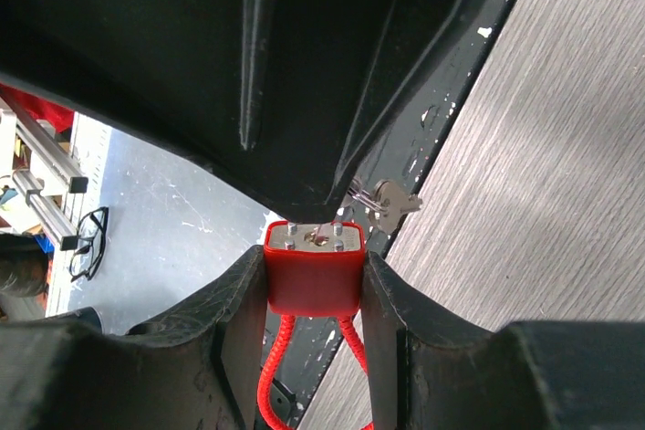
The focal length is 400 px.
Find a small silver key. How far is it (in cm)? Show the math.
Location: (400, 204)
Endpoints: (379, 228), (402, 190)
Size in pixels = √((402 - 379)² + (228 - 190)²) = 44 px
True size ≈ 1.3 cm
Distance from the camera = focal length · true size / size in pixels = 400 · 1.3 / 44 = 11.8 cm
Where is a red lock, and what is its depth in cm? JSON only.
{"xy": [314, 254], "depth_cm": 12.8}
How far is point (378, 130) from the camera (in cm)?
7.4
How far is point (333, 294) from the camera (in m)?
0.136
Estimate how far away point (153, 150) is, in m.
0.521
